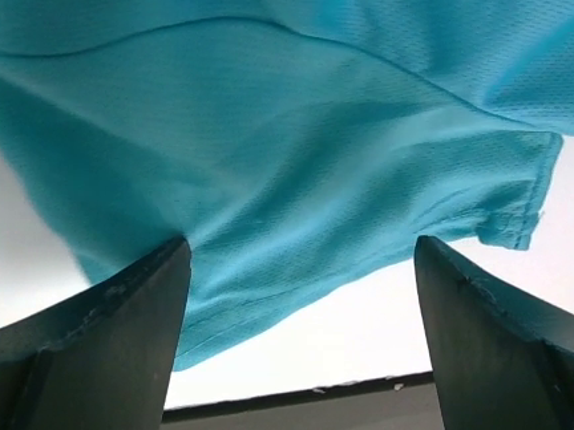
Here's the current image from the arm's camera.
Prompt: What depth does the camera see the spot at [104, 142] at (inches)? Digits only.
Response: 4.7

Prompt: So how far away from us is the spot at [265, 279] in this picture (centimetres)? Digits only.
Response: 16.7

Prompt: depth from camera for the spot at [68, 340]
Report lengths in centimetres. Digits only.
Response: 7.9

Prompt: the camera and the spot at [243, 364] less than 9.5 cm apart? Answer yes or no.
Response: No

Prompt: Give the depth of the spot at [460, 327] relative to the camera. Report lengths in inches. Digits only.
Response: 4.2

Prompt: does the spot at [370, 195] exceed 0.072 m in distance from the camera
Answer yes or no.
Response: Yes

